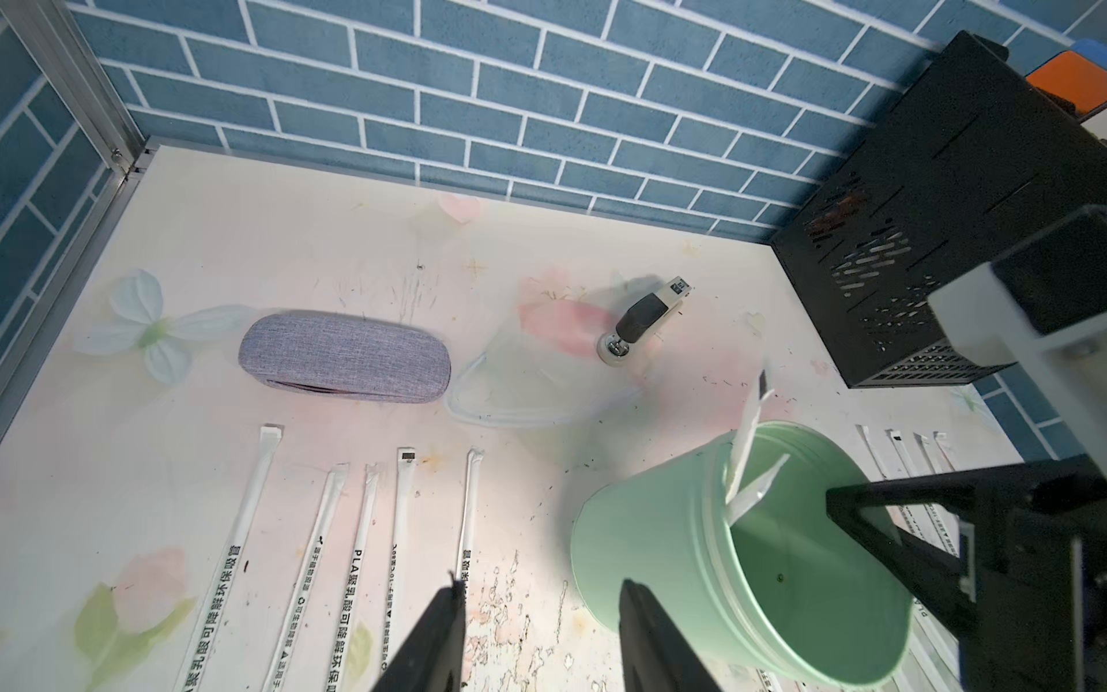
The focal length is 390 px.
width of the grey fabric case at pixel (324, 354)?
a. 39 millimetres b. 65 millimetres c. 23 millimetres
b. 65 millimetres
